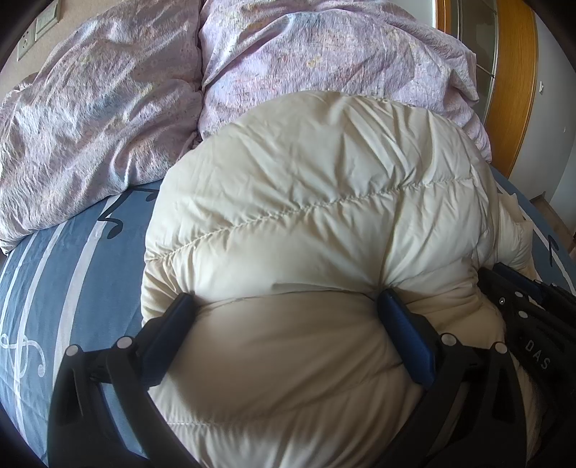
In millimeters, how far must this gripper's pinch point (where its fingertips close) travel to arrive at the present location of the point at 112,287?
165

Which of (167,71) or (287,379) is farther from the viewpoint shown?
(167,71)

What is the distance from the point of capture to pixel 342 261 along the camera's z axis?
0.087 meters

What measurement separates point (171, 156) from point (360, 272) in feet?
0.896

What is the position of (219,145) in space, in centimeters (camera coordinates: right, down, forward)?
(-3.4, -4.5, 10.2)

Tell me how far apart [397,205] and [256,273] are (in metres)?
0.067

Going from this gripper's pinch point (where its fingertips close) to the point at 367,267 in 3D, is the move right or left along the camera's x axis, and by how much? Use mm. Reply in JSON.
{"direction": "right", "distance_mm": 35}

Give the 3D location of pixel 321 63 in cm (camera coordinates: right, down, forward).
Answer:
(4.2, -21.1, 20.9)

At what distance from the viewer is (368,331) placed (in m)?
0.084

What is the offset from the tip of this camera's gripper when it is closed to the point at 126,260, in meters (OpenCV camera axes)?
(-0.161, -0.010, 0.047)

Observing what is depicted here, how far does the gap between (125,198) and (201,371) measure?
291 mm

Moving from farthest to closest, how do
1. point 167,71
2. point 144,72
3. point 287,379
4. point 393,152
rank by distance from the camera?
1. point 167,71
2. point 144,72
3. point 393,152
4. point 287,379

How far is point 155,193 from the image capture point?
254 millimetres

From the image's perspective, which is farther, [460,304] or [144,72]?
[144,72]

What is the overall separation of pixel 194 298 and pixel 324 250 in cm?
6.5

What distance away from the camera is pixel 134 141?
0.731 ft

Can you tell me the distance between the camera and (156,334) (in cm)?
6.8

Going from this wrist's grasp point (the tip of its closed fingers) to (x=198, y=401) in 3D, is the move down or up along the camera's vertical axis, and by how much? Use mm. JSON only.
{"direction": "down", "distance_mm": 25}

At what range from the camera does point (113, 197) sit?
25.8 centimetres

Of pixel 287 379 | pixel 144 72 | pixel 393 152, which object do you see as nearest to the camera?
pixel 287 379

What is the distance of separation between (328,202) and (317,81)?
22.1 cm

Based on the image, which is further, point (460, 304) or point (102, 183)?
point (102, 183)

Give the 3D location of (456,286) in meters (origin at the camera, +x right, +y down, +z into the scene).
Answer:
(0.091, 0.027, 0.091)

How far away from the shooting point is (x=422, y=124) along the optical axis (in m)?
0.090

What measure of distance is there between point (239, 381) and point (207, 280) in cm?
4.5

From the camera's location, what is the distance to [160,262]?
0.345 ft

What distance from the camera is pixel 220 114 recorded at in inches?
9.85
